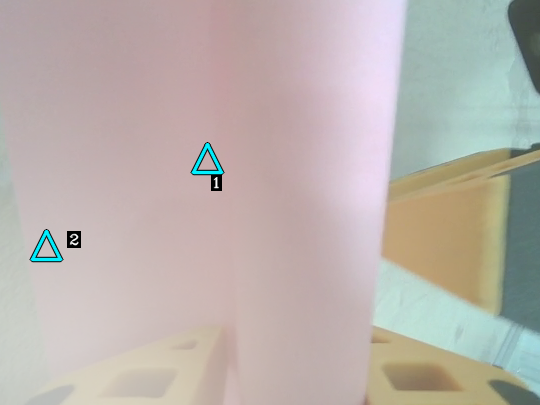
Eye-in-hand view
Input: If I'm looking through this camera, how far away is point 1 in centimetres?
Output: Roughly 9.3 cm from the viewpoint.
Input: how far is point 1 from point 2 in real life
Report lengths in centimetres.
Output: My estimate is 3.9 cm.
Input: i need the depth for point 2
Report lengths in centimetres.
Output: That's 7.0 cm.
